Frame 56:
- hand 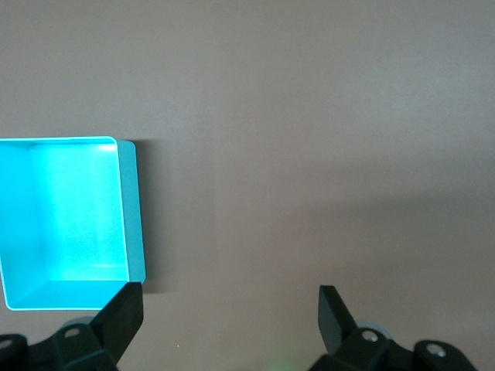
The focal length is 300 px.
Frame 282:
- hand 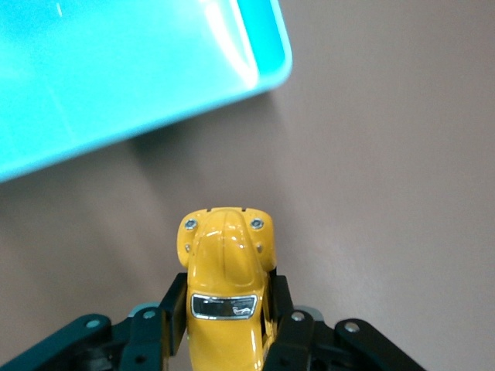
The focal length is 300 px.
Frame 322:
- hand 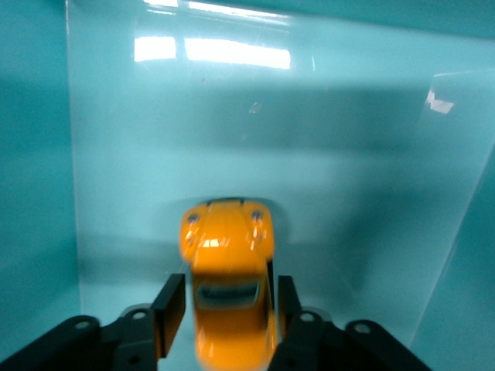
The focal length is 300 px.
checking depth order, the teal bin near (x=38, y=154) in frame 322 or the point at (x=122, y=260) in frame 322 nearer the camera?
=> It's the teal bin near (x=38, y=154) in frame 322.
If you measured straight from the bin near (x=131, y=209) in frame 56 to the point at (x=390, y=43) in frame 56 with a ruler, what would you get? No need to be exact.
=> Straight line: 591 mm.
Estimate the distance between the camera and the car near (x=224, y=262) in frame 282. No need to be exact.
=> 128 mm, roughly.
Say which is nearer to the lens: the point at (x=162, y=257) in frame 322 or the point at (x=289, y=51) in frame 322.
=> The point at (x=289, y=51) in frame 322 is nearer the lens.
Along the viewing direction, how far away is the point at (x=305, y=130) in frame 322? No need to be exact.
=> It's 159 mm away.
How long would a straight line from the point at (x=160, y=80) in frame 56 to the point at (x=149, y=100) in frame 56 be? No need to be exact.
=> About 45 mm.
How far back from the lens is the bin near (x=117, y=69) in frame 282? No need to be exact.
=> 264 mm from the camera.
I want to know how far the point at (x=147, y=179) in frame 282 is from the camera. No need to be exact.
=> 287 mm or so.
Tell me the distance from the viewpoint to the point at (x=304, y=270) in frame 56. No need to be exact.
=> Roughly 638 mm from the viewpoint.
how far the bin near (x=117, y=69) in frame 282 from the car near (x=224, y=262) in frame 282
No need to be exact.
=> Roughly 221 mm in a straight line.
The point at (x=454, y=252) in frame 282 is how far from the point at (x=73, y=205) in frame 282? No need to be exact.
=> Estimated: 398 mm.
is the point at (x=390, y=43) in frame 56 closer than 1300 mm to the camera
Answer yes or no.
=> yes
